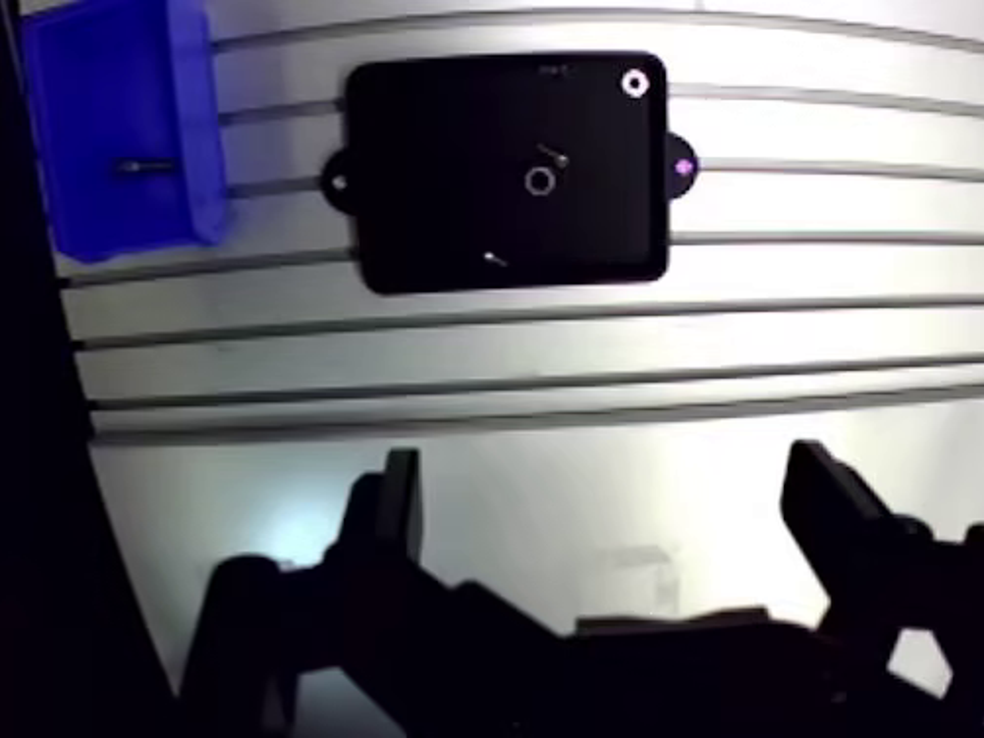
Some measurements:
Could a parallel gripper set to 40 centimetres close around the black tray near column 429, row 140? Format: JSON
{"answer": true}
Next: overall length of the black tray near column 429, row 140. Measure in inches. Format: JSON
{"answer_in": 9.5}
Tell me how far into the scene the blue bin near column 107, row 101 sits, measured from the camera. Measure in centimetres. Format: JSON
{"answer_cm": 44.8}
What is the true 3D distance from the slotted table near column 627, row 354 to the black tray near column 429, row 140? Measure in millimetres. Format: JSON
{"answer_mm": 200}
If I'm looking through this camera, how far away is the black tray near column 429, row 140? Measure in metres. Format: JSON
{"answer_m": 0.462}
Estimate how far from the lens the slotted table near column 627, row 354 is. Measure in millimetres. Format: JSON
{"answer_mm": 521}
